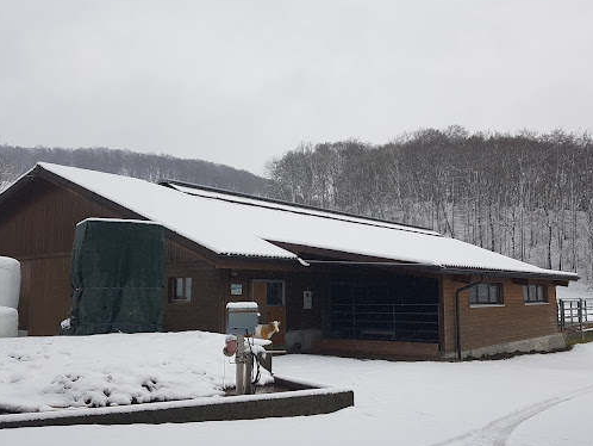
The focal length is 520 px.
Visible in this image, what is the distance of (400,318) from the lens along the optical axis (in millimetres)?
17235

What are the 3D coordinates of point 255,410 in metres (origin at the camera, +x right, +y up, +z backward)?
(-0.56, -2.60, -7.16)

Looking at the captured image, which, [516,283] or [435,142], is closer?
[516,283]

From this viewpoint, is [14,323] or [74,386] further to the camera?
[14,323]

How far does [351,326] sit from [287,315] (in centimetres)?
240

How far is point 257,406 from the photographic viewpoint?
7.18m

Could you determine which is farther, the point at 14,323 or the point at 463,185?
the point at 463,185

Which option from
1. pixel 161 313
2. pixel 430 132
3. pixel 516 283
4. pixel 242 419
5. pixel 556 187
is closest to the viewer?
pixel 242 419

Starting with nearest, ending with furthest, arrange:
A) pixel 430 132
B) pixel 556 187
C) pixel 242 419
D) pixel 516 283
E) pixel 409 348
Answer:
pixel 242 419 → pixel 409 348 → pixel 516 283 → pixel 556 187 → pixel 430 132

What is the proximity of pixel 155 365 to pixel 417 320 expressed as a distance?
35.2 ft

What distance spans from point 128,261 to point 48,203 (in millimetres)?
8997

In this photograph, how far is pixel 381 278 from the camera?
16820 millimetres

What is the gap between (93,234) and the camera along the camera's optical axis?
1022cm

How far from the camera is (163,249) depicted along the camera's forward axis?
1099cm

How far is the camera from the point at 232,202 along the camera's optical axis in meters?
20.6

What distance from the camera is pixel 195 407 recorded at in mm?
6812

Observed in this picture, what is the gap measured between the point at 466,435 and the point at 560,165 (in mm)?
50020

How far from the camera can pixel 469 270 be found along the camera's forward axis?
14702mm

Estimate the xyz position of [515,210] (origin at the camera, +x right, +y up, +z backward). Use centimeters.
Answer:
(2208, 126, -5120)

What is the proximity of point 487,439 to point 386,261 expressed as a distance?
799cm

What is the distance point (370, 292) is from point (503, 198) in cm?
3829

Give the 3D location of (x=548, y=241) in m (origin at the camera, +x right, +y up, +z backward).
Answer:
(23.95, -1.75, -47.96)

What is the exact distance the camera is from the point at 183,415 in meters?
6.72
